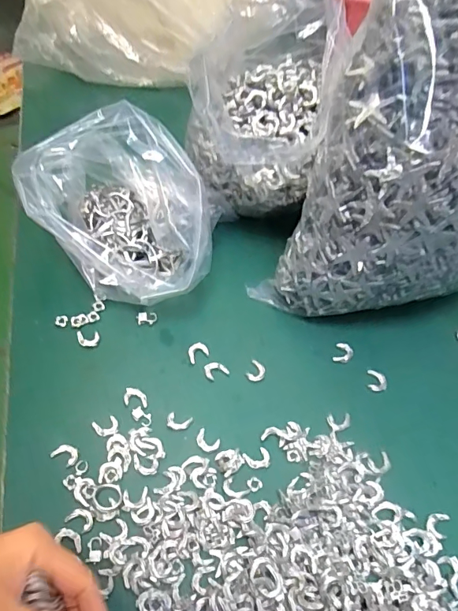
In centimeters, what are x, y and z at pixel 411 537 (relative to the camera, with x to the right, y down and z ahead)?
(12.5, 16.2, 31.1)

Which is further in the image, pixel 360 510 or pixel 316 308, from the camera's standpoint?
pixel 316 308

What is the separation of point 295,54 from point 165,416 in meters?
0.33

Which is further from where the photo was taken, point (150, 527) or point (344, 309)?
point (344, 309)

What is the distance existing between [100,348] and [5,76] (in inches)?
67.48

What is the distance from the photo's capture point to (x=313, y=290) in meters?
0.38

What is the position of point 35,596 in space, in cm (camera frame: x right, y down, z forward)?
(-9.9, 15.0, 20.1)

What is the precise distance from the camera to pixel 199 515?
29.2 centimetres

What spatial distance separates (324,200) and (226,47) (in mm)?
170

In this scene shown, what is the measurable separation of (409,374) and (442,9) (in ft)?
0.78

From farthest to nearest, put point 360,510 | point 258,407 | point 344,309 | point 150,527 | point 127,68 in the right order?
point 127,68 → point 344,309 → point 258,407 → point 360,510 → point 150,527

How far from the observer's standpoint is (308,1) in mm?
418

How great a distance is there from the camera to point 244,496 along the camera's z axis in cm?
31.1

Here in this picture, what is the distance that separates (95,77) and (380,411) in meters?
0.50

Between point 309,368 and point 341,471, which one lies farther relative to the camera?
point 309,368

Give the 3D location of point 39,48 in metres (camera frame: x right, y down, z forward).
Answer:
(-0.229, -0.295, 0.572)

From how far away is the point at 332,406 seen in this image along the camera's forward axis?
1.211 ft

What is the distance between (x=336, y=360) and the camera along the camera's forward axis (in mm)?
396

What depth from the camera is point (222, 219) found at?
1.497 ft

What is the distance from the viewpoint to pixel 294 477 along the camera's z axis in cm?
32.6

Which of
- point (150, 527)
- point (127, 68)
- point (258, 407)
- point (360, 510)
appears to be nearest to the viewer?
point (150, 527)

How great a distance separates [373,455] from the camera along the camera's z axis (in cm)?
34.7

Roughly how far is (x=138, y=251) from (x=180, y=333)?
8.0cm
